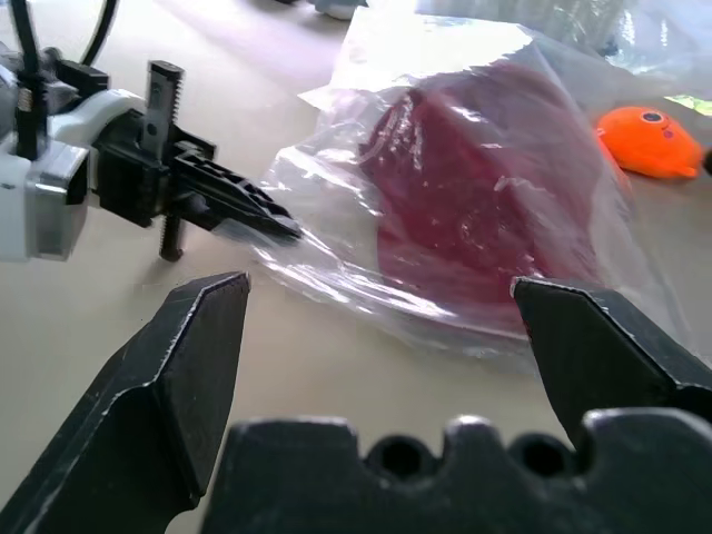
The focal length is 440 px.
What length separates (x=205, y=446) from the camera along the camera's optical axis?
0.233 feet

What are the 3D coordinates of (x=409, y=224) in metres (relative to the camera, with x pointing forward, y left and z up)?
(0.269, -0.036, 0.026)

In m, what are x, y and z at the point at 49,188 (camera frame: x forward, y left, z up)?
(0.163, 0.113, 0.029)

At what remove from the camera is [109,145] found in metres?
0.201

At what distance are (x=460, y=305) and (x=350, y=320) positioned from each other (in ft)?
0.207

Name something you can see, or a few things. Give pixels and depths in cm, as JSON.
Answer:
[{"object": "cap", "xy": [490, 200], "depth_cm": 24.7}]

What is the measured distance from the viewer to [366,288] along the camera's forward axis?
0.260 m

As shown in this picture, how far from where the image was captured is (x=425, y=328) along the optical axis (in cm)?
25.0

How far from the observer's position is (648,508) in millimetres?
44

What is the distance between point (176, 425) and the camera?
62 millimetres

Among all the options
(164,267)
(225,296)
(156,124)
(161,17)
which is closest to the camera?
(225,296)

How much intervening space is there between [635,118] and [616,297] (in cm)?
36.7

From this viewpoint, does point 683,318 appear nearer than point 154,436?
No

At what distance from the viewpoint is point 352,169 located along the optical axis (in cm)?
29.4

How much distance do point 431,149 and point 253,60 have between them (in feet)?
1.117

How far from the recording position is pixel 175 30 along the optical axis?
548 millimetres

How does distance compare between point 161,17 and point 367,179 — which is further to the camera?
point 161,17

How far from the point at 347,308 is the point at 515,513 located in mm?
219
